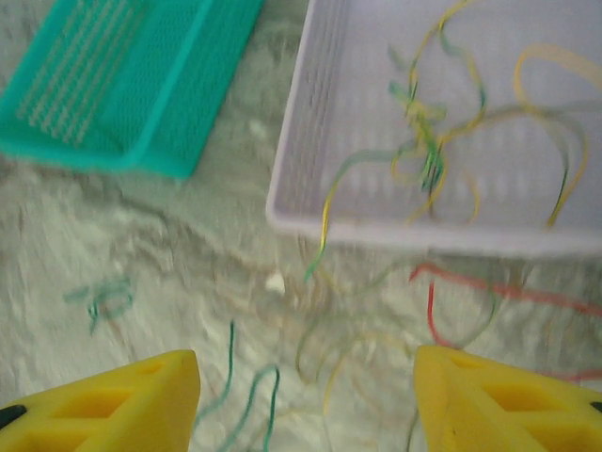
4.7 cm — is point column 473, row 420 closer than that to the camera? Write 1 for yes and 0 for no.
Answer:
0
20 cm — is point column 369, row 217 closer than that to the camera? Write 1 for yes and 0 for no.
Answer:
0
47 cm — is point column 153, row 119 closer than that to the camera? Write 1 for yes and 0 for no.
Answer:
1
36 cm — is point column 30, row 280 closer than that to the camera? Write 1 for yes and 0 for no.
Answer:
0
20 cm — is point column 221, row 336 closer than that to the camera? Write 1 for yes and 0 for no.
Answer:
0
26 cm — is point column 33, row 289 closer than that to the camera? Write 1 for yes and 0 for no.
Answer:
0
